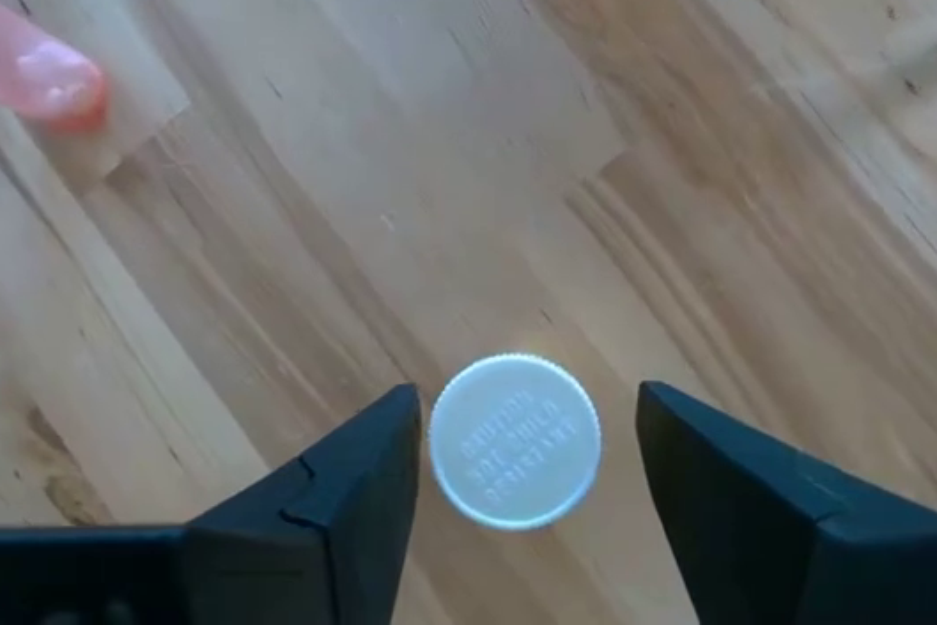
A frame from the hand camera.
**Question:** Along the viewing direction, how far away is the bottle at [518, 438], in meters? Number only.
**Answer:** 0.09

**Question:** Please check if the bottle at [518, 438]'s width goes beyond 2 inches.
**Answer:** Nope

